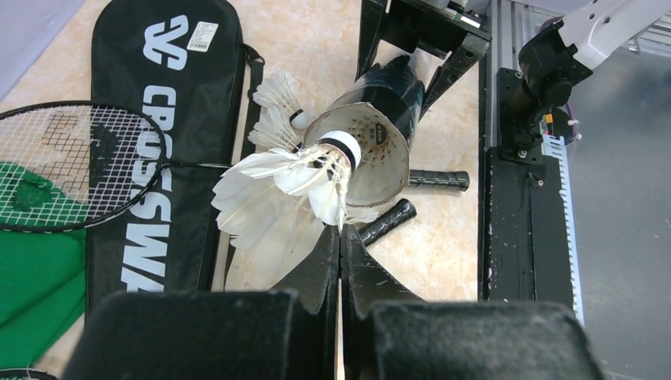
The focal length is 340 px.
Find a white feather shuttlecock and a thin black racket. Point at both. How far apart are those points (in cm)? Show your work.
White feather shuttlecock: pixel (273, 134), depth ≈ 46.7 cm
Thin black racket: pixel (85, 154), depth ≈ 43.8 cm
Gap in the image plane ≈ 24.1 cm
Depth gap = 46.7 - 43.8 = 2.9 cm
Straight-line distance = √(gap in the image plane² + depth gap²) = √(24.1² + 2.9²) = 24.3 cm
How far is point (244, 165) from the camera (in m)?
0.139
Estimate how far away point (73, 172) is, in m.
0.427
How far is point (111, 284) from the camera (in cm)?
38.5
